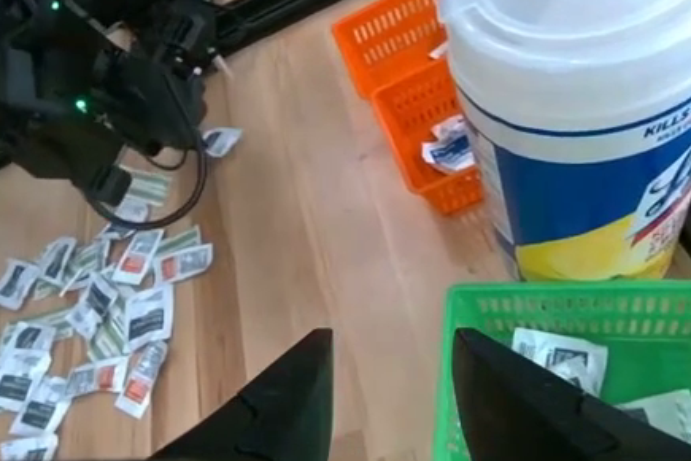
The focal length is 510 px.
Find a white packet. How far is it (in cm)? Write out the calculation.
Position in the image: (135, 399)
Edge pixels: (127, 411), (165, 341)
Span in the image = √((165 − 127)² + (411 − 341)²) = 80 px
Real span ≈ 6.3 cm
Depth = focal length × real span ÷ span in the image = 510 × 6.3 ÷ 80 = 40.2 cm
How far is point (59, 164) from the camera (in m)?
0.34
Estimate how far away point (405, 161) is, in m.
0.39
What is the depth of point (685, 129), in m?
0.19
